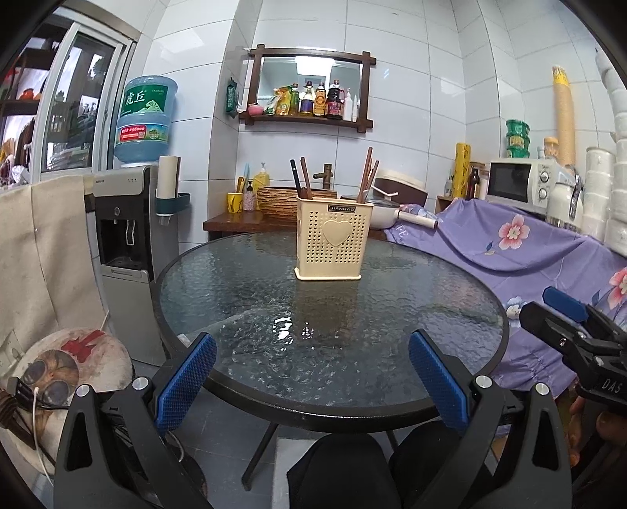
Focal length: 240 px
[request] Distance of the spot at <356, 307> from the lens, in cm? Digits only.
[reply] 38.6
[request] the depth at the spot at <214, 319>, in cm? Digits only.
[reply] 31.5
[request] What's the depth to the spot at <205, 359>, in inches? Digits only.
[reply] 3.8
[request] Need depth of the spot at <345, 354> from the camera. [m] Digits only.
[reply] 0.273
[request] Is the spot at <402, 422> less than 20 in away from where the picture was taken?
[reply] yes
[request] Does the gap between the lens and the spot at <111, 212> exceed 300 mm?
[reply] yes
